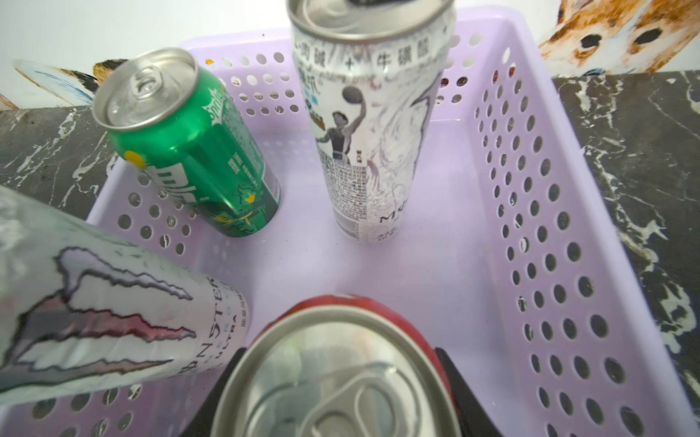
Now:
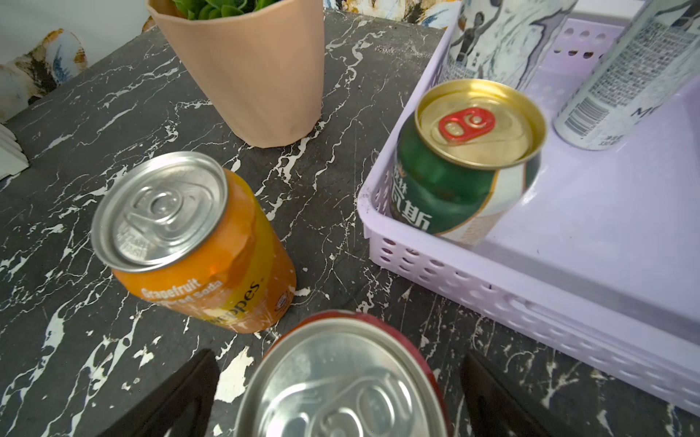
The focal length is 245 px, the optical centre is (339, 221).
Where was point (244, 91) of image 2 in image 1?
out of view
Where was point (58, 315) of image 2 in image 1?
out of view
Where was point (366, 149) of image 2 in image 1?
hidden
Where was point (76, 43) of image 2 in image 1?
out of view
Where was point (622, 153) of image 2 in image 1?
[414, 225]
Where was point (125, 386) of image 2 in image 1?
out of view
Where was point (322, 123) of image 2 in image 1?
hidden
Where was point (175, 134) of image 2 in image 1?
out of view
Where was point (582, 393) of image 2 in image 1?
out of view
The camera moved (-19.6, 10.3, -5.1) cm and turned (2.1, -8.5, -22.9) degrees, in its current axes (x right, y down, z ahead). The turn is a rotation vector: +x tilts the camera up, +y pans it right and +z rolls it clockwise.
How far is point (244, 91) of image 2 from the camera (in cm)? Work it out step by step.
Match in image 1: out of view, so can't triangulate
Depth by eye ≈ 21.4 cm
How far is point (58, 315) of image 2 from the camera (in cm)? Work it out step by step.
Match in image 1: out of view, so can't triangulate
Depth by eye ≈ 20.1 cm
